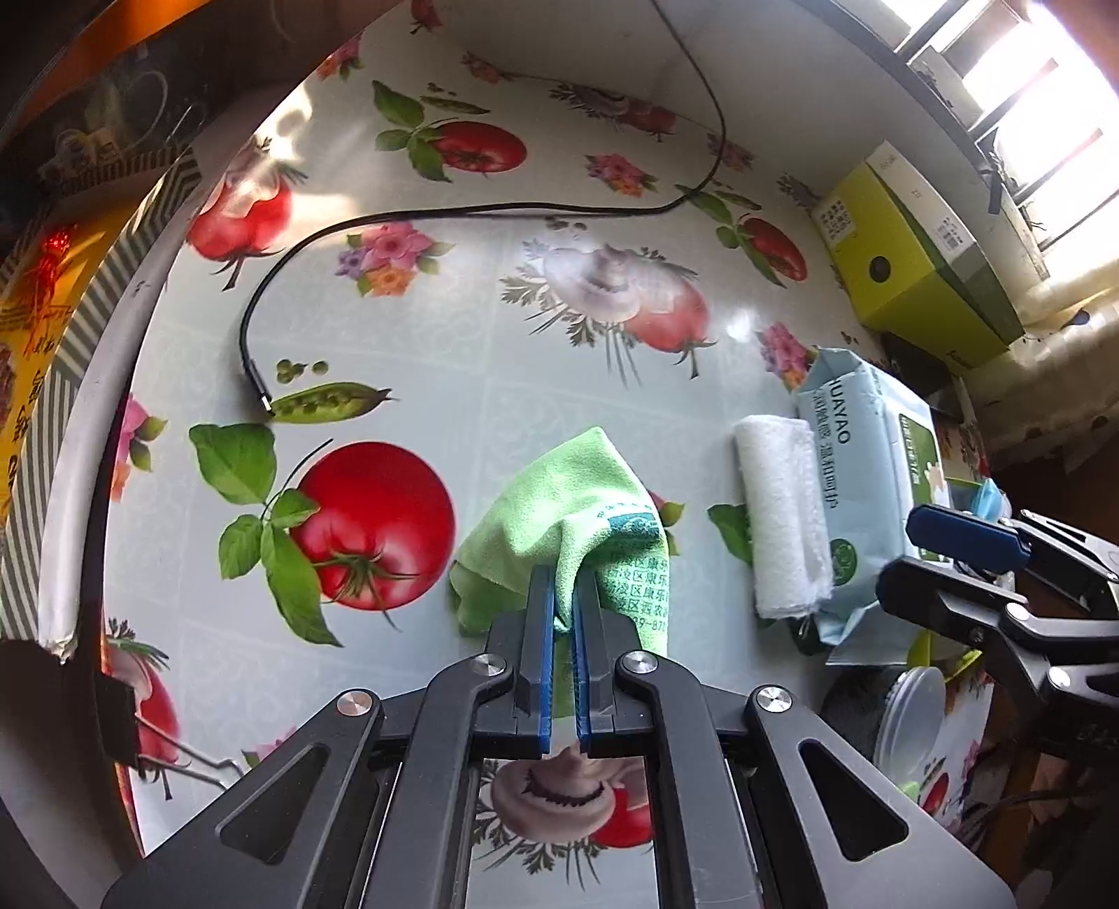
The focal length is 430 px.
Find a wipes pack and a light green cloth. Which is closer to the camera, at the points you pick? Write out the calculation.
Wipes pack: pixel (875, 440), depth ≈ 17.4 cm
Light green cloth: pixel (577, 503), depth ≈ 13.4 cm
Depths: 13.4 < 17.4
Answer: light green cloth
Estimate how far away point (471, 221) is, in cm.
20.9
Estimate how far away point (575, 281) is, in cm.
21.5
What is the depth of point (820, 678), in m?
0.193
